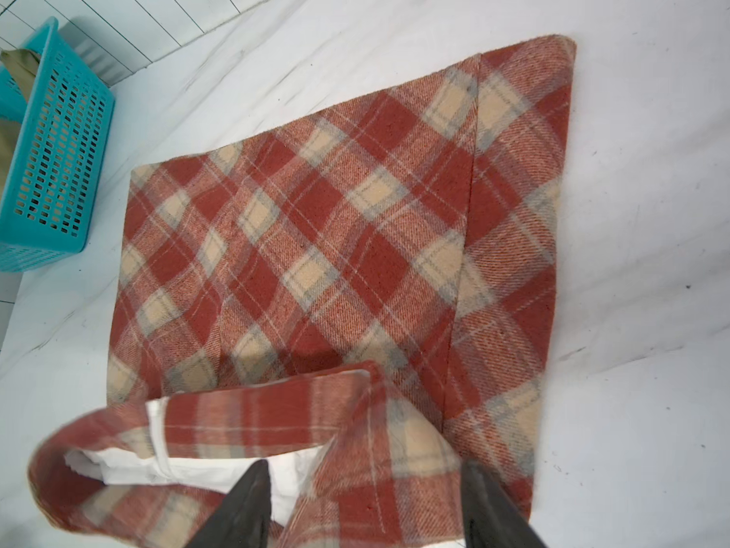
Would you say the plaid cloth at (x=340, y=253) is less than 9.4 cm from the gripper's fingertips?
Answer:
no
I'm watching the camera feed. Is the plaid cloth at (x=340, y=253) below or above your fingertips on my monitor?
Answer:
above
